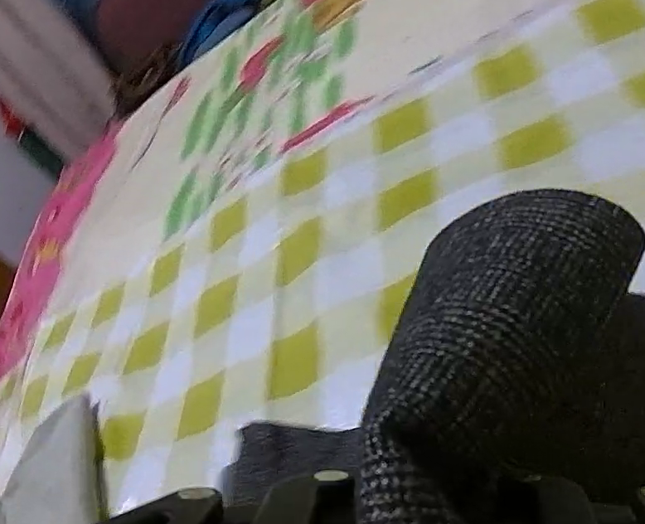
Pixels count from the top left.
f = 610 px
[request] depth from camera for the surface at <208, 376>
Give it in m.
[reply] 0.534m
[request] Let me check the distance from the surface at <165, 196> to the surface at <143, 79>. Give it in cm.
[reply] 146.2cm
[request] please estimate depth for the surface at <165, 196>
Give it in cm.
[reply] 88.1cm
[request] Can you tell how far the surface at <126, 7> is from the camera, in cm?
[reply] 221.9cm
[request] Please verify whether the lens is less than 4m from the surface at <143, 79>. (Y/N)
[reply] Y
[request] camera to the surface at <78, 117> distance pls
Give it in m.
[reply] 2.431m
